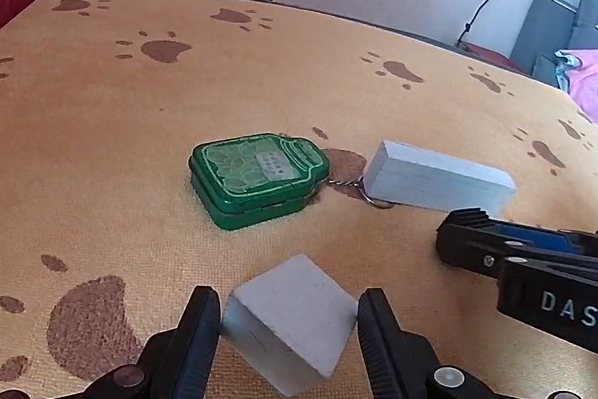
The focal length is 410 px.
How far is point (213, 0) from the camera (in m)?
0.420
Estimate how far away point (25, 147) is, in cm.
18.7
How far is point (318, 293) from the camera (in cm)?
12.5
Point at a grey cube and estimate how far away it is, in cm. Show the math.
Position in the image: (288, 333)
Opposite edges: (247, 281), (337, 364)
Apparent size = √((337 − 247)² + (364 − 281)²) = 122 px
True size ≈ 3.5 cm
Depth = focal length × true size / apparent size = 410 × 3.5 / 122 = 11.8 cm
